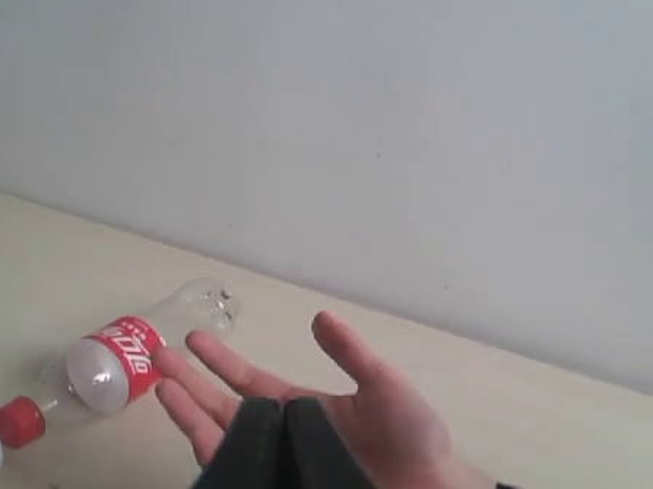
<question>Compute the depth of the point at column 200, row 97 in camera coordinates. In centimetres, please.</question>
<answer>74.1</answer>
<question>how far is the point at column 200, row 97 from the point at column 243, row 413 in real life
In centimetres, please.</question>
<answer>66.9</answer>
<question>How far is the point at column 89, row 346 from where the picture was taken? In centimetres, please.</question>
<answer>52.1</answer>
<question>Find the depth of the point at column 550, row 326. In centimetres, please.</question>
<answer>70.2</answer>
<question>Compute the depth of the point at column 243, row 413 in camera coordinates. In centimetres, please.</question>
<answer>10.7</answer>
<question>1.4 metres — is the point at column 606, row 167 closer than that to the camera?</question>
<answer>yes</answer>
